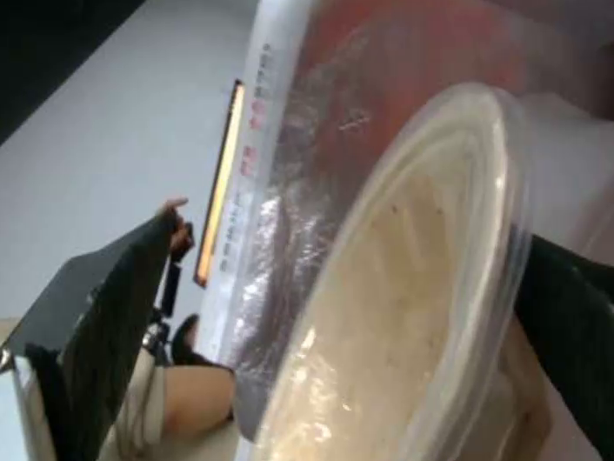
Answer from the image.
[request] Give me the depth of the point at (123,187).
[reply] 145.1in from the camera.
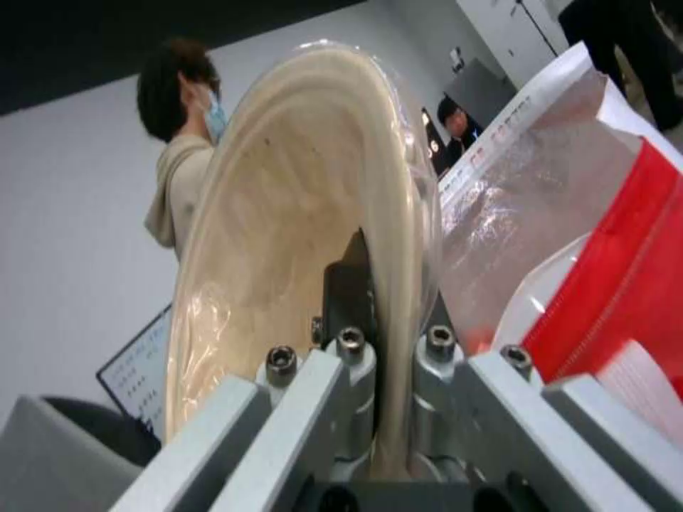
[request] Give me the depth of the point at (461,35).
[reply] 219.5in from the camera.
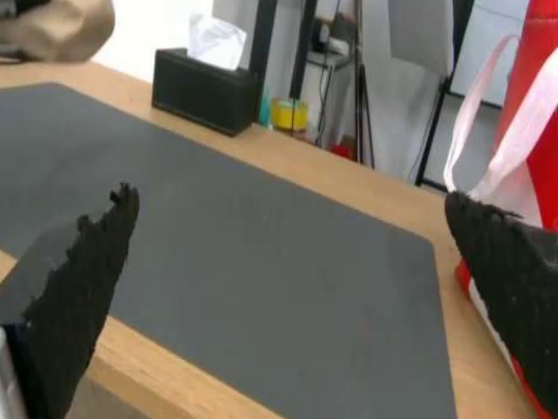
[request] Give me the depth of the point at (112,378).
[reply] 11.9in from the camera.
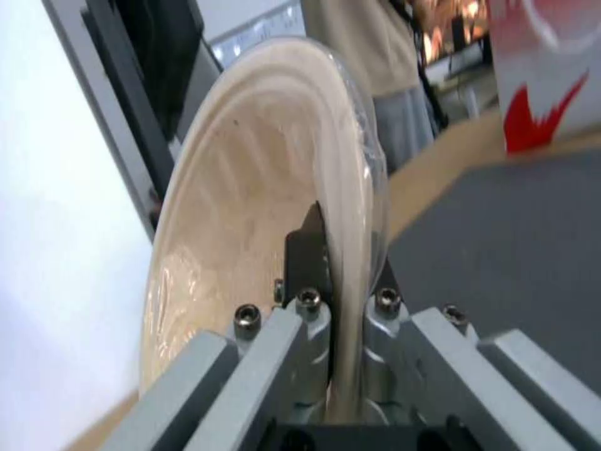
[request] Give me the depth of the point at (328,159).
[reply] 4.9in from the camera.
